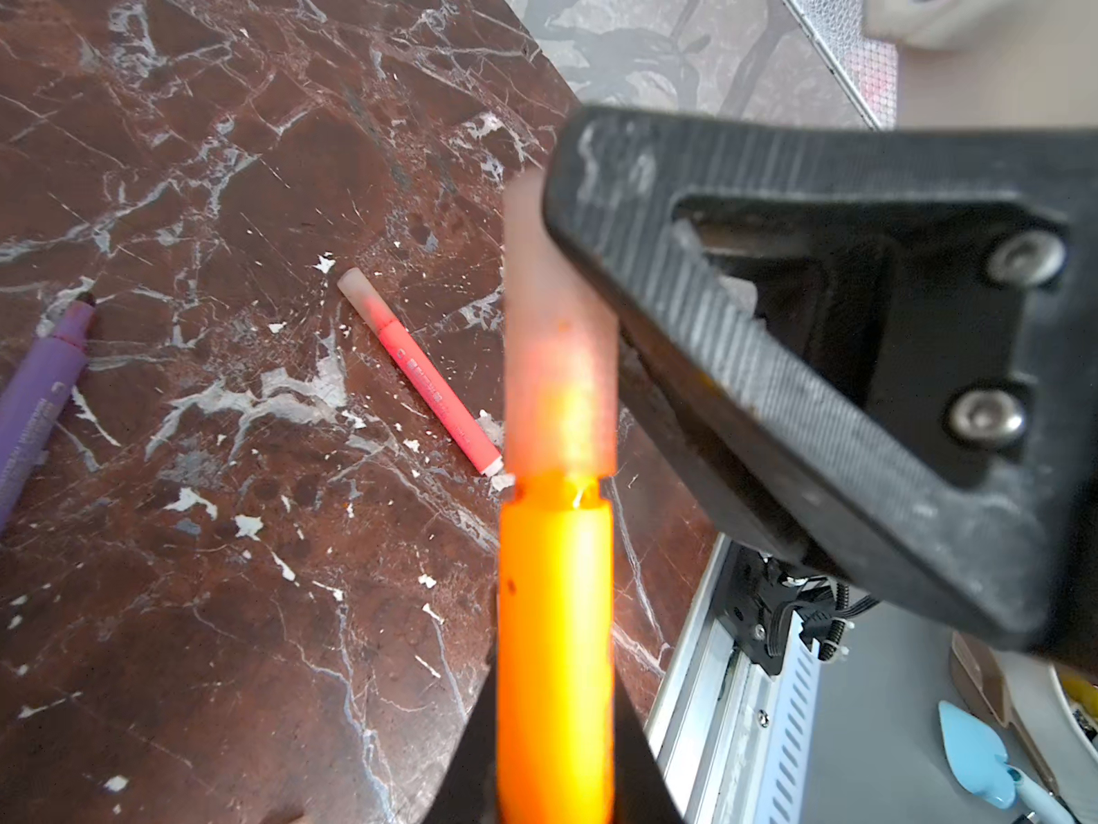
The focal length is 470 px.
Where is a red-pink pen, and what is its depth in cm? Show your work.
Pixel: (395, 338)
Opposite edges: (345, 273), (497, 472)
Span in the image = √((497 - 345)² + (472 - 273)²) = 250 px
Physical span ≈ 13.5 cm
Distance = focal length × physical span / span in the image = 470 × 13.5 / 250 = 25.4 cm
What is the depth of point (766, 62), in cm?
50.2
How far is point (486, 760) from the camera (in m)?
0.07
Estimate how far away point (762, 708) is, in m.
0.32
